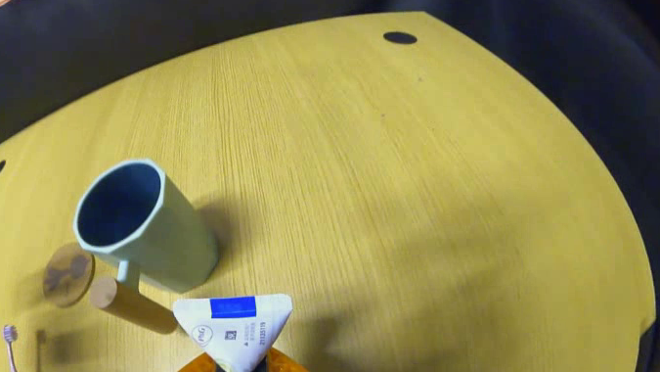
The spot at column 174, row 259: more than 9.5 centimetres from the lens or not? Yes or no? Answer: yes
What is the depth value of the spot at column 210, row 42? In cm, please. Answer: 50.9 centimetres
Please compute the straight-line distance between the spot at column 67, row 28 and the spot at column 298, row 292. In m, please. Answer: 0.603 metres
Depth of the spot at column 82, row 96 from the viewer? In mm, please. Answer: 489 millimetres
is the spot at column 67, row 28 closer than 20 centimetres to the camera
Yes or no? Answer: no
